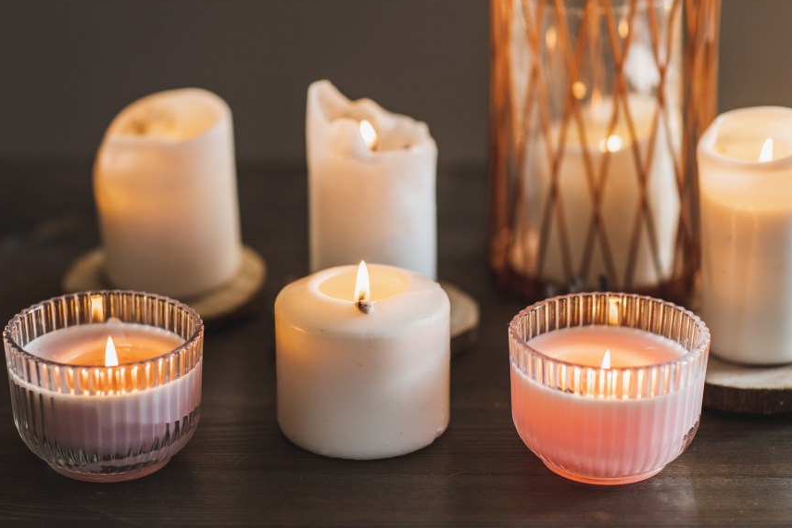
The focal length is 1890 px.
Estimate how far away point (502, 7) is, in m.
1.003
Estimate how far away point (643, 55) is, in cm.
98.8
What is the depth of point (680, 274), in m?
1.021
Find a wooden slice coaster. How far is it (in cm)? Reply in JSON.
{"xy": [201, 303], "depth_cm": 99.5}
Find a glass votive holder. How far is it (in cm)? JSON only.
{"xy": [607, 383], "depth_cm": 81.6}
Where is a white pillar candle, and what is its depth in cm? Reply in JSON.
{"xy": [764, 232], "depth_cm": 89.2}
